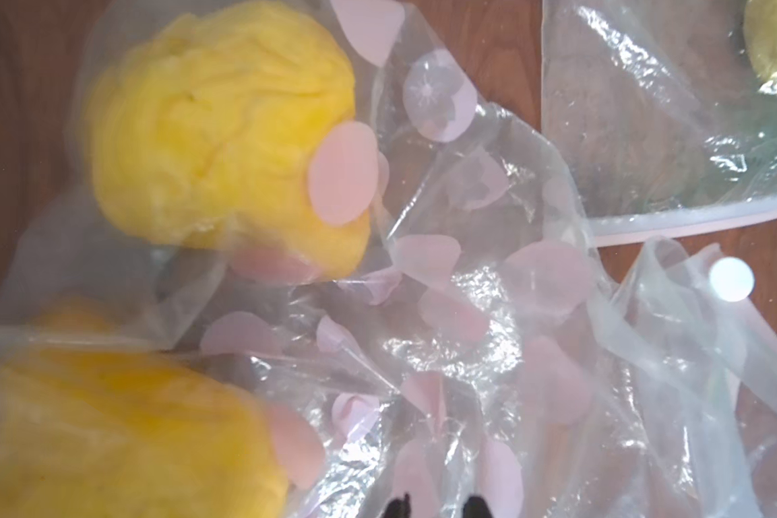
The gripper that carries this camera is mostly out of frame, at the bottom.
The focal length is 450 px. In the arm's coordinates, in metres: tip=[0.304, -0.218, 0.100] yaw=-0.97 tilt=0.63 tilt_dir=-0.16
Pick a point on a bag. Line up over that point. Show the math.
Bag: pixel (699, 144)
Going straight down, the gripper lands at: (341, 395)
Offset right in the image ≈ 0.196 m
Offset up in the image ≈ 0.102 m
Image right, in the arm's axes = (cos(yaw), sin(yaw)) = (cos(-0.97), sin(-0.97)) = (0.565, -0.825)
Image up, in the arm's axes = (-sin(yaw), cos(yaw)) = (0.825, 0.565)
Move = offset right · image right + offset up · image up = 0.196 · (0.565, -0.825) + 0.102 · (0.825, 0.565) = (0.195, -0.104) m
Target = tip + move = (0.304, -0.218) + (0.195, -0.104) = (0.499, -0.322) m
Distance to move = √(0.195² + (-0.104)²) = 0.221 m
Lined up before moving (within 0.02 m)? 0.221 ≥ 0.02, so no
